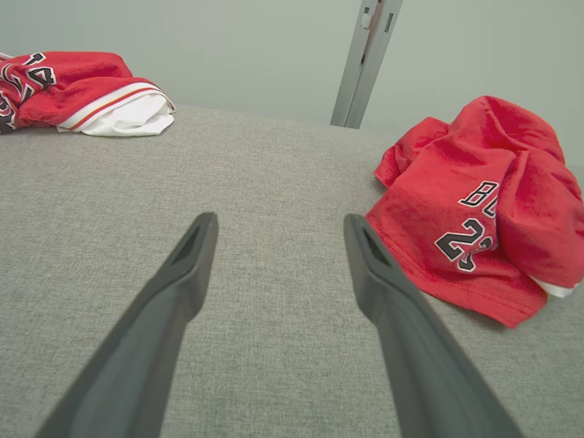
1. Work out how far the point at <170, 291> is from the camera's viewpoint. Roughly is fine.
3in
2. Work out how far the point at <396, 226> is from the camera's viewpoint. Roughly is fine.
9in
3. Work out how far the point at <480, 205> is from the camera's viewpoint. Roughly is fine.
9in
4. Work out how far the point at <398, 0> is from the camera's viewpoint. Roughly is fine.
24in
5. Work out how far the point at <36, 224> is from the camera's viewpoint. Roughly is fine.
8in
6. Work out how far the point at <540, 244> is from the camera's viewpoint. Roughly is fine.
8in
